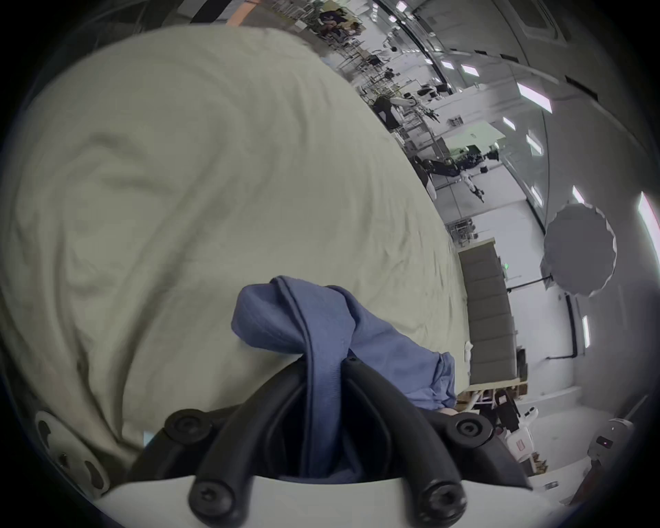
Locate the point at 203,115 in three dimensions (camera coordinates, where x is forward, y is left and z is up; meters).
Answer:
(0.133, 0.130, 0.154)

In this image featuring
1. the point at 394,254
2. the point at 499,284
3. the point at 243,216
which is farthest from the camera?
the point at 499,284

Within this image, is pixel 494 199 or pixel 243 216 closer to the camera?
pixel 243 216

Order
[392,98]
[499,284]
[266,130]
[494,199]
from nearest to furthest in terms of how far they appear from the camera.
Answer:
[266,130], [499,284], [494,199], [392,98]

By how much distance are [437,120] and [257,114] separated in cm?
442.9

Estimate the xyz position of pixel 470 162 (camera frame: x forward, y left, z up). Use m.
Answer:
(2.006, -1.956, 1.426)

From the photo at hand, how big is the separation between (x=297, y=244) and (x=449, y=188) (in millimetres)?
3972

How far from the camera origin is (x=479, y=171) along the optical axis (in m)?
1.95

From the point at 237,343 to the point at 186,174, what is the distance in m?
0.14

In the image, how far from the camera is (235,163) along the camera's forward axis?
0.514 ft

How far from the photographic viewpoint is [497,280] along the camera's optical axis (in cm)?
113.6

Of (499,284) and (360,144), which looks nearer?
(360,144)

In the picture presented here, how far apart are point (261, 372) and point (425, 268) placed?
511 mm

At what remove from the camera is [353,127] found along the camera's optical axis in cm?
42.3

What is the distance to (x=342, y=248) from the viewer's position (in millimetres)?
245

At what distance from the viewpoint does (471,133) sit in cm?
278.1

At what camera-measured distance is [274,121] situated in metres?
0.21

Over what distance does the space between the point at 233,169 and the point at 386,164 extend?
50.4cm

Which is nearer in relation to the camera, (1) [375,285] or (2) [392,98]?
(1) [375,285]

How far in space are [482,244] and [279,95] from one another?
179.7 centimetres

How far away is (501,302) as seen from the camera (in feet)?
3.45

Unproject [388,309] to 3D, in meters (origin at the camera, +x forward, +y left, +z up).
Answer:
(0.296, -0.093, -0.070)

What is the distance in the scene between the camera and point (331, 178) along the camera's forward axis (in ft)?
0.89
